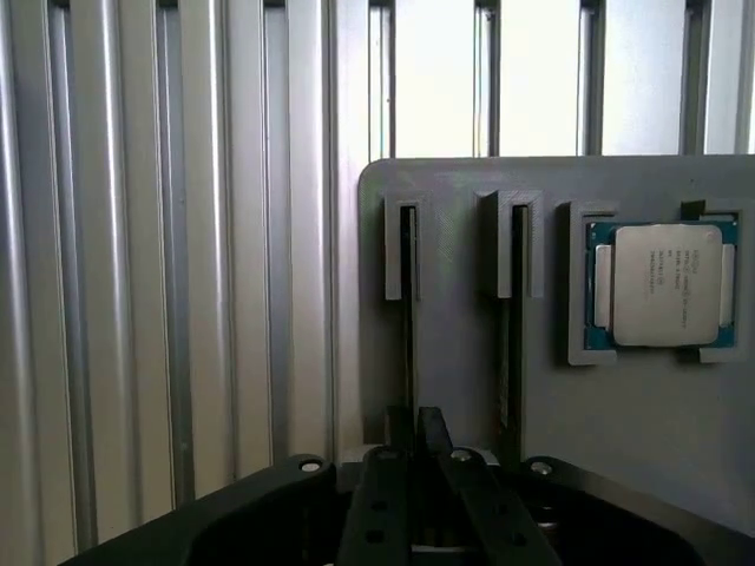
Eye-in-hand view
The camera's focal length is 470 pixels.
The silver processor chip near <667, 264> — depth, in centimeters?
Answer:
15.8
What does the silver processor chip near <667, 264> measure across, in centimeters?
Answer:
3.7
